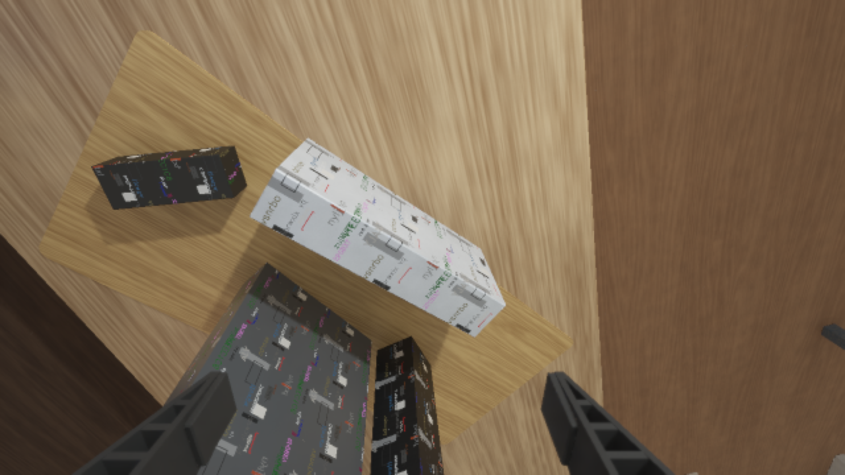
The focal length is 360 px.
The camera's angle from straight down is 27°.
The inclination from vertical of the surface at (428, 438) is 0°.
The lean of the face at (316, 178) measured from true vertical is 0°.
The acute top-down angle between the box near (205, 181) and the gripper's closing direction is 5°.
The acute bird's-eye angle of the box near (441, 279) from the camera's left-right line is 36°.
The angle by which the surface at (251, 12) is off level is 0°.
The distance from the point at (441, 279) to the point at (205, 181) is 8 inches.
